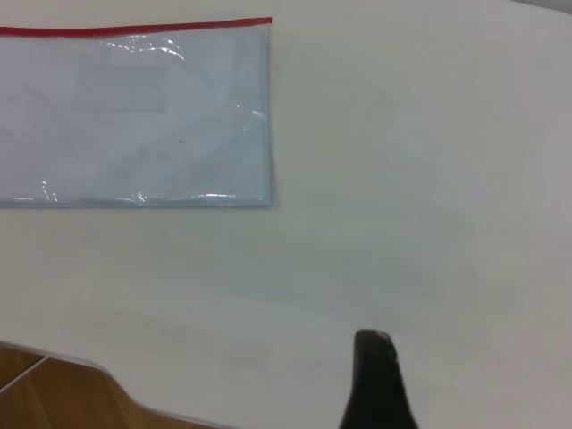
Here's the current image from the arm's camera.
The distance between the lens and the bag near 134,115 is 56.8 cm.
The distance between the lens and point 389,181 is 54.9 cm.
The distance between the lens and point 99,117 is 56.4 cm.
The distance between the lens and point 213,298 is 48.1 cm.
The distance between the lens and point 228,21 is 63.9 cm.
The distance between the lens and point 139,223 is 51.1 cm.
